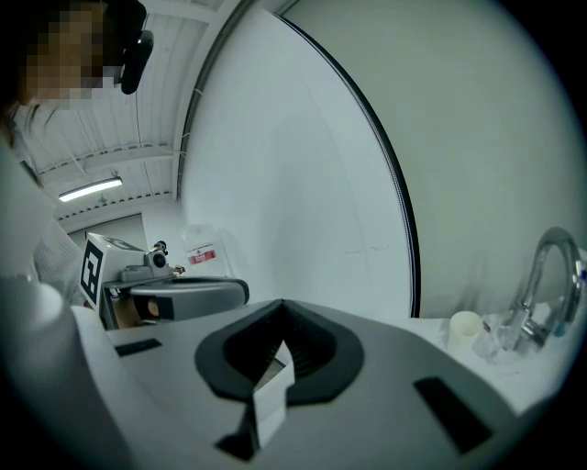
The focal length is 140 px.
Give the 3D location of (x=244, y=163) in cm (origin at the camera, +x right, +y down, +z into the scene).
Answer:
(-21.3, -32.1, 57.6)

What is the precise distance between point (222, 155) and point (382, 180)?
854 mm

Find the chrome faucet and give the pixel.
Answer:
[550,274]

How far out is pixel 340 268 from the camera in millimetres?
369

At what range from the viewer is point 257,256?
66.7 cm

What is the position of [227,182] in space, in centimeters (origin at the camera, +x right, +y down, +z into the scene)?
(-36.3, -29.9, 73.0)

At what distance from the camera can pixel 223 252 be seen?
97.9 cm

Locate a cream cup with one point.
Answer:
[464, 326]

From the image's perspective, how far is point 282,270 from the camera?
551 mm

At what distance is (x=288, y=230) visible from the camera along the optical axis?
1.567ft

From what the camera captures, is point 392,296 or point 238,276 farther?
point 238,276

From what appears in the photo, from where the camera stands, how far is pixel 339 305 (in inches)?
15.48

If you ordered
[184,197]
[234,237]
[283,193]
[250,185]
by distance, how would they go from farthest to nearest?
[184,197] → [234,237] → [250,185] → [283,193]

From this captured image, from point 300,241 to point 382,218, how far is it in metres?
0.258

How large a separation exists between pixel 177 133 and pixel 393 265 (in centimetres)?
221.9

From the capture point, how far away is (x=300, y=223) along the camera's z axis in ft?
1.426

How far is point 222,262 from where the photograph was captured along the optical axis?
0.931m

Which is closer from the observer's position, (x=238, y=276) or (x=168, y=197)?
(x=238, y=276)

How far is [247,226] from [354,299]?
0.559m
